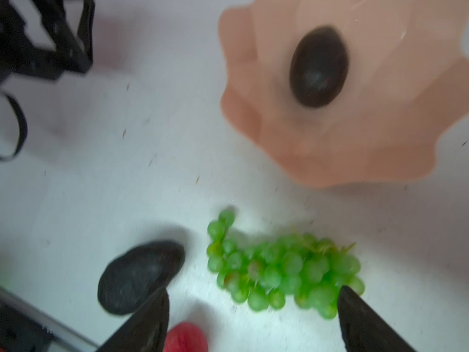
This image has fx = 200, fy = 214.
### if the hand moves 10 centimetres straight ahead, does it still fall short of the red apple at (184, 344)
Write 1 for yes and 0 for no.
0

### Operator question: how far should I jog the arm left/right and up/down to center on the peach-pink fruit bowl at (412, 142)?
Right by 15.7 centimetres / up by 2.9 centimetres

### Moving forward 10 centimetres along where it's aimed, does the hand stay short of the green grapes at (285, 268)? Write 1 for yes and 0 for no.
0

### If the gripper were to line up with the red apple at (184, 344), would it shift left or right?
Left

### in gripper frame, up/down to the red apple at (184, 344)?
Down by 14.0 centimetres

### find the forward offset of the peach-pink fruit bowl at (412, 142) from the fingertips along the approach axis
13.0 centimetres

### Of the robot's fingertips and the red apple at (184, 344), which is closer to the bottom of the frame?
The red apple at (184, 344)

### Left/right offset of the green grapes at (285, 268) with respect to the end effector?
Right by 2.8 centimetres

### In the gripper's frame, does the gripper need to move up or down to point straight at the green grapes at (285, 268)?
Down

